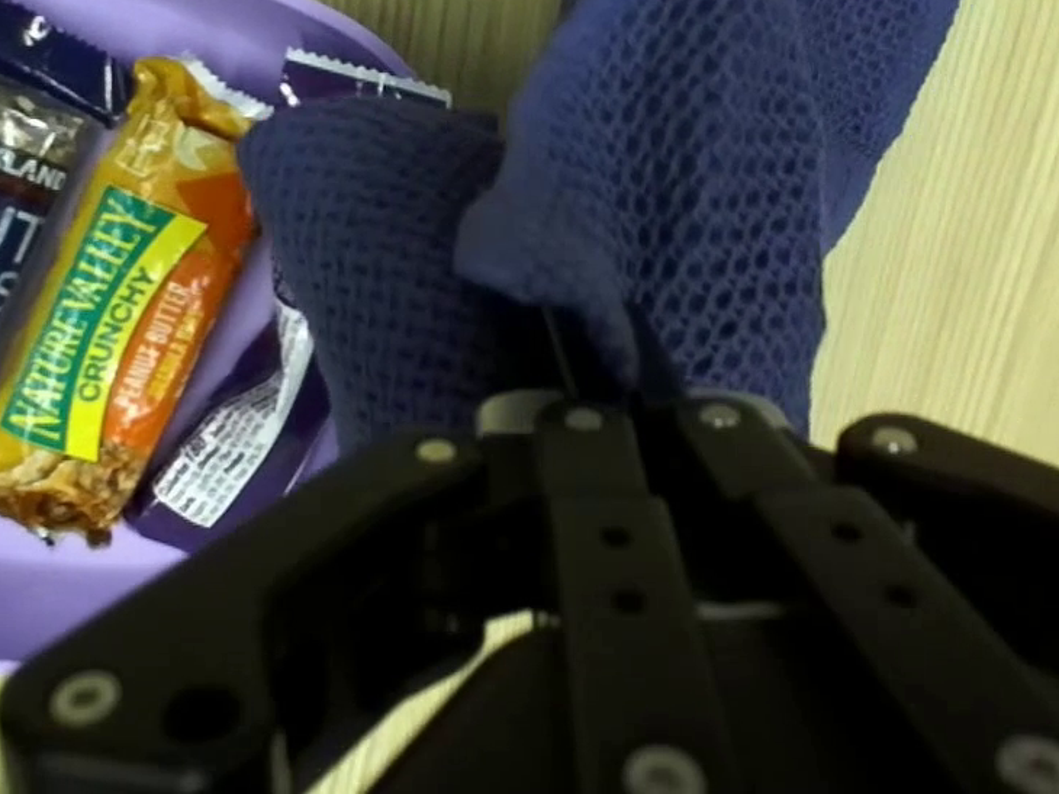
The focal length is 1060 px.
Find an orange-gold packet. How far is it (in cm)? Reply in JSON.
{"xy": [109, 334], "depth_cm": 24.9}
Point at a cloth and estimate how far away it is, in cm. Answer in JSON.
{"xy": [773, 77], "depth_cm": 17.6}
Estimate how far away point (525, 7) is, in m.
0.29
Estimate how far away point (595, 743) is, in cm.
7.1
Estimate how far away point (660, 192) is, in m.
0.17
